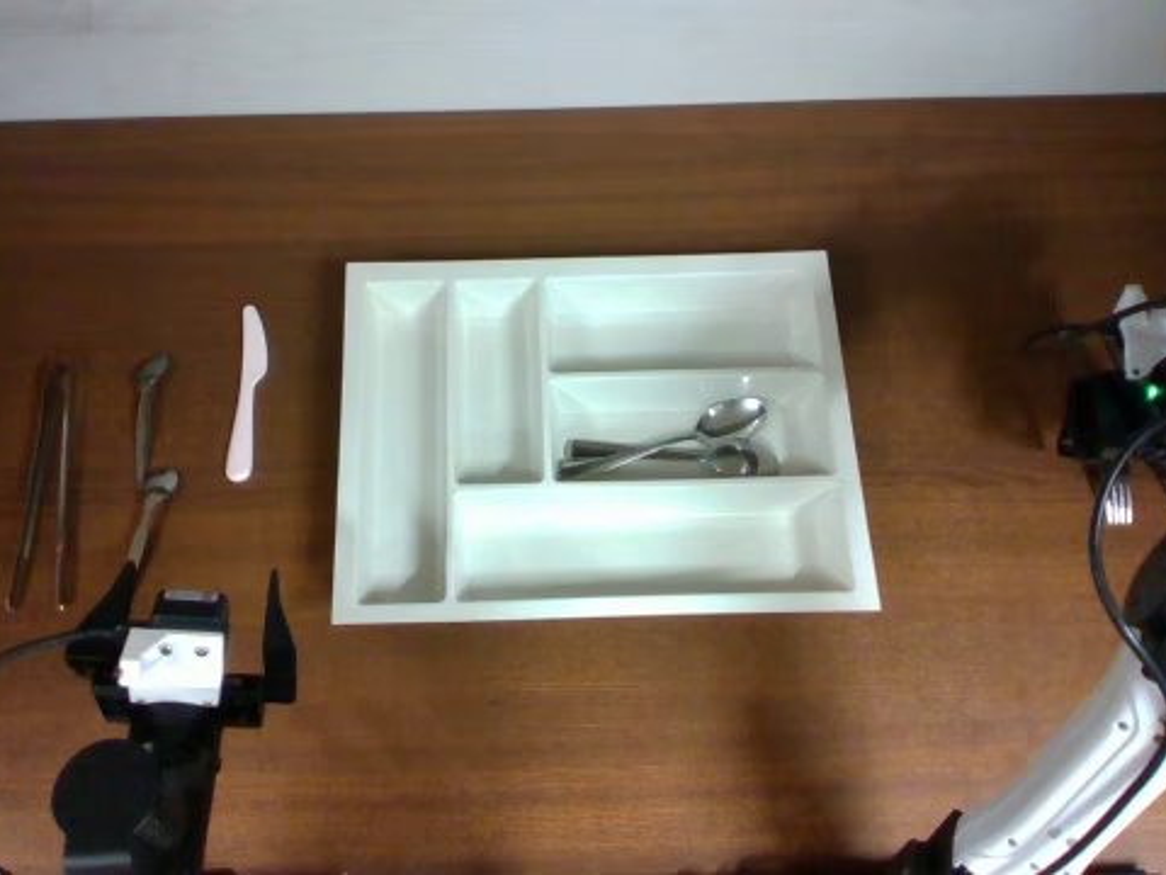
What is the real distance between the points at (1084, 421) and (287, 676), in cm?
64.2
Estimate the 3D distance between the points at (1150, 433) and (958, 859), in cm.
37.6
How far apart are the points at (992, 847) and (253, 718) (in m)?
0.467
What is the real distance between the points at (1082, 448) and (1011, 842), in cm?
35.9
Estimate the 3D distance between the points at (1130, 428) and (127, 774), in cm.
75.4
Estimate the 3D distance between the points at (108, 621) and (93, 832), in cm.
16.9
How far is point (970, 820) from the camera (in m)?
0.695
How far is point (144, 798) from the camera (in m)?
0.585
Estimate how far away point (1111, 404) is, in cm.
86.2
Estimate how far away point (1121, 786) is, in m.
0.606
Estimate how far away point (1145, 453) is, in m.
0.863
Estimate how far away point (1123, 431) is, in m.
0.855
